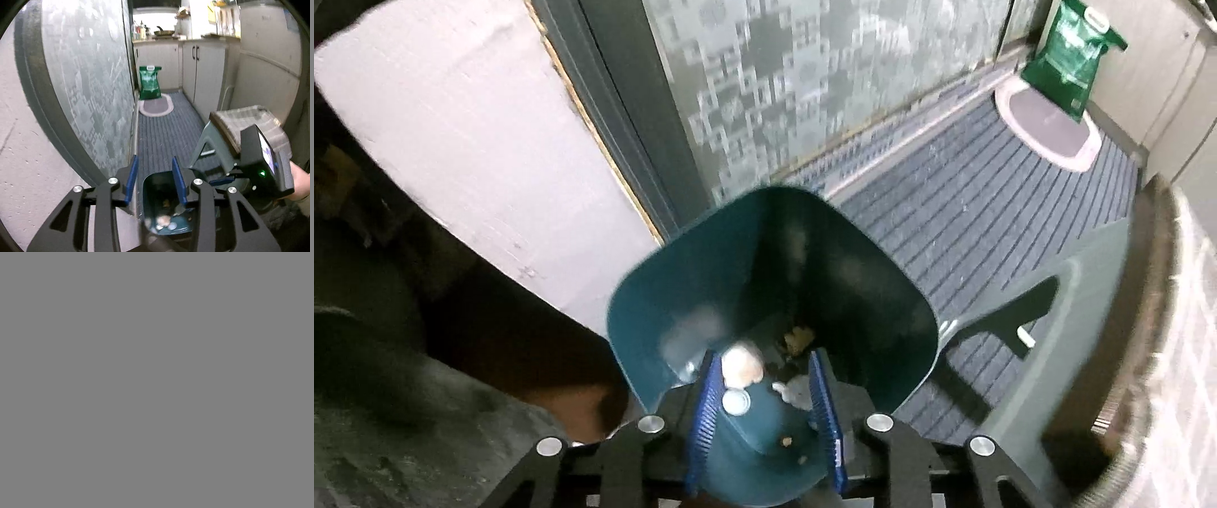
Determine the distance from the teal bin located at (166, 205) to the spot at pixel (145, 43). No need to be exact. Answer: Roughly 154 cm.
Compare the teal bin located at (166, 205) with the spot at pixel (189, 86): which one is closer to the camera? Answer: Should be the teal bin located at (166, 205).
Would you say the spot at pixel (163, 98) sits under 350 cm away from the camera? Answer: yes
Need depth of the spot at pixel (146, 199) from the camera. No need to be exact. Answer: Around 38 cm.
